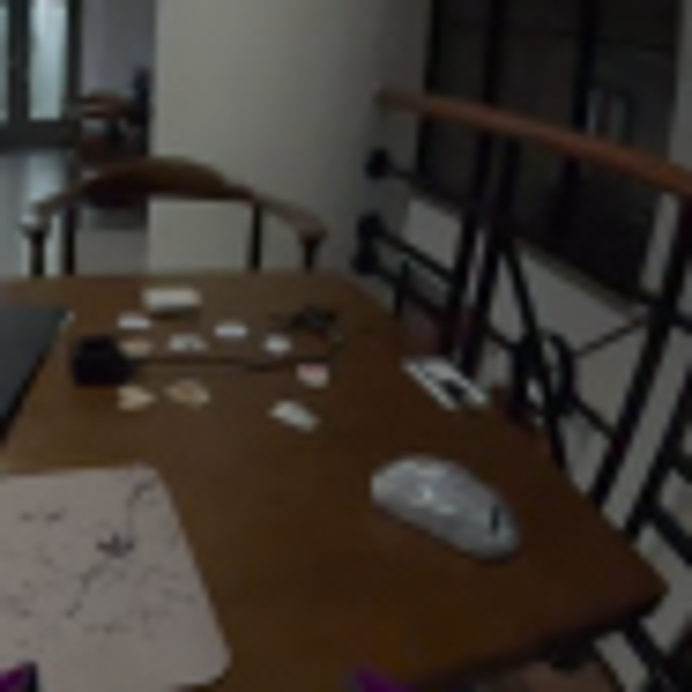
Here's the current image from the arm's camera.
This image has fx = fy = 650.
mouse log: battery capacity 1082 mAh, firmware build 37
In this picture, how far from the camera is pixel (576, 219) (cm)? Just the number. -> 478.3
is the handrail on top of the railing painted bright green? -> No, the handrail is brown, not bright green.
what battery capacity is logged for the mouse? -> The mouse's logged battery capacity is 1082 mAh.
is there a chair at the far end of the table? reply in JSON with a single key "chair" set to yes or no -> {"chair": "yes"}
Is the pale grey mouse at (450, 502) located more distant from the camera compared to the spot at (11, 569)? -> yes
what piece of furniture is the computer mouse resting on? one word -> table
